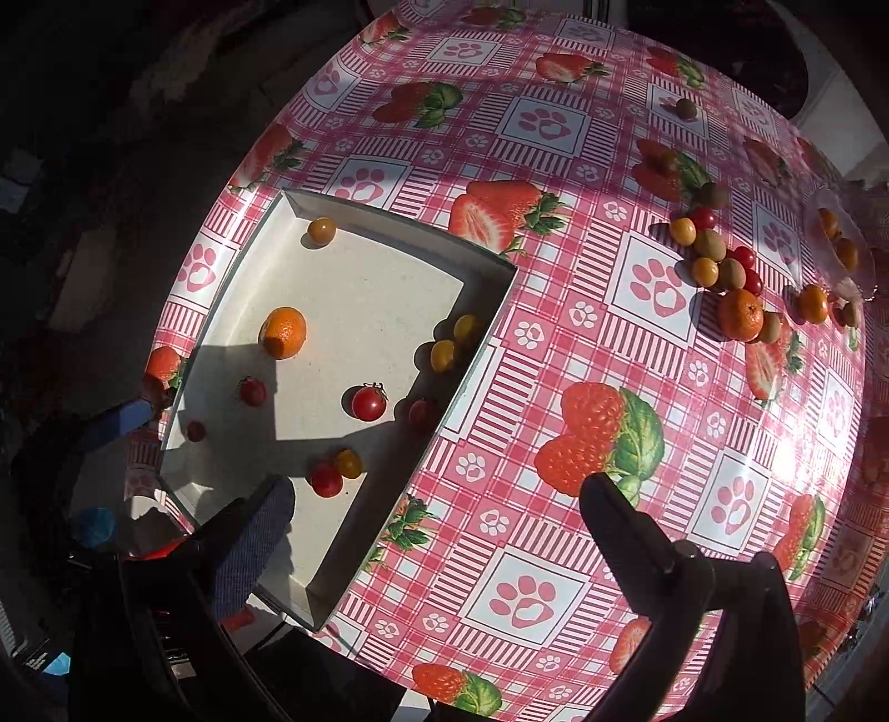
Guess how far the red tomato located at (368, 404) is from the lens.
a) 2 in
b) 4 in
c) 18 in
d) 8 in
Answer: d)
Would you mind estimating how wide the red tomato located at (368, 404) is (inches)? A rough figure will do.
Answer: 1 in
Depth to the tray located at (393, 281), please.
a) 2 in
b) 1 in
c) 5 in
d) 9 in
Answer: d)
